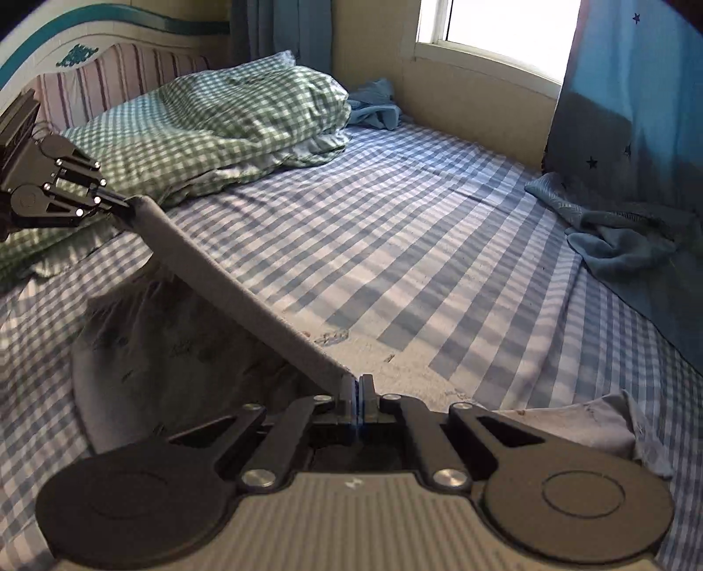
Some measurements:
pixel 511,426 depth (from camera) ... 7.4 cm.
d(pixel 232,450, pixel 491,117) ... 103.1 cm.
distance from pixel 195,64 to pixel 511,426 ... 152.4 cm.
point-to-point distance pixel 552,328–pixel 477,348 ... 12.4 cm.
pixel 552,328 depth ... 38.5 cm.
farther object (pixel 482,168 | pixel 195,64) ... Pixel 195,64.
pixel 232,450 vs pixel 477,348 closest ... Pixel 232,450.
